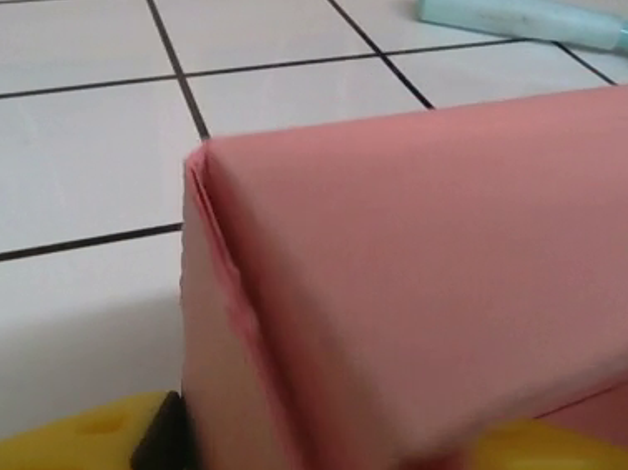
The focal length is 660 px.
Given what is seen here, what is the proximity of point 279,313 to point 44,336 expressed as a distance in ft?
0.406

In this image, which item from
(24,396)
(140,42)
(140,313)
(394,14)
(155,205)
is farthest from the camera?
(394,14)

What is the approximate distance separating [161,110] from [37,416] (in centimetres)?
14.3

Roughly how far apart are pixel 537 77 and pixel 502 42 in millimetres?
37

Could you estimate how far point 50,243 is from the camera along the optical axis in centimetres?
20.6

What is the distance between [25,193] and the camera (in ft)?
0.730

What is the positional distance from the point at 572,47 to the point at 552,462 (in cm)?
31.6

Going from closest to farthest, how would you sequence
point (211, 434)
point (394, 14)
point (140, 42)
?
point (211, 434) < point (140, 42) < point (394, 14)

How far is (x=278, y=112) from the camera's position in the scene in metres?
0.274

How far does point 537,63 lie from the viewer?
1.071 ft

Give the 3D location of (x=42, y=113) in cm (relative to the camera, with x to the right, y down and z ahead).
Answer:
(-11.1, -4.9, 26.0)

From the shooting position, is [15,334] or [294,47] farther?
[294,47]

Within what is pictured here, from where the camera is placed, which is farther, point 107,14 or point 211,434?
point 107,14

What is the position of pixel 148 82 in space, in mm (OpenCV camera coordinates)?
(-73, -68, 285)

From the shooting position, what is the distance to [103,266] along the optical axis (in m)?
0.201

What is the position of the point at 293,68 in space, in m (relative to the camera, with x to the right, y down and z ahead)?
(-0.010, -0.078, 0.304)

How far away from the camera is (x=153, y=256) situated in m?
0.205

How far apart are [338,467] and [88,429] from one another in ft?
0.099

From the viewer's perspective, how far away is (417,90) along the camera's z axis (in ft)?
0.976

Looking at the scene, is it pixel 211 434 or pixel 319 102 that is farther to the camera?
pixel 319 102

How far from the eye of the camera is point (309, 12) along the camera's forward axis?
1.156 ft

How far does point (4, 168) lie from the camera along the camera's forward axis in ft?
0.760

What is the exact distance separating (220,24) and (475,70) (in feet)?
0.433
